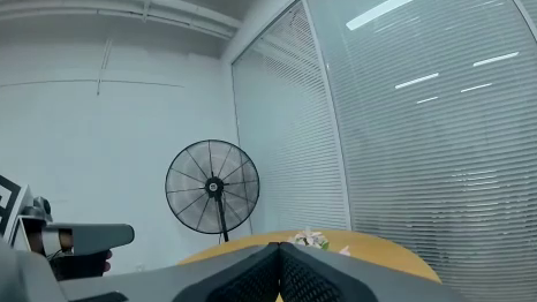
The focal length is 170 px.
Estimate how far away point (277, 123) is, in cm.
135.1
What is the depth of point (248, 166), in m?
1.477
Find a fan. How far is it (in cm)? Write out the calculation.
Location: (211, 186)
Edges: (191, 227), (232, 144)
Span in the image = √((232 - 191)² + (227 - 144)²) = 93 px
True span ≈ 75.7 cm
Depth = focal length · true span / span in the image = 170 · 75.7 / 93 = 138.4 cm
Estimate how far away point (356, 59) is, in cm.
85.4
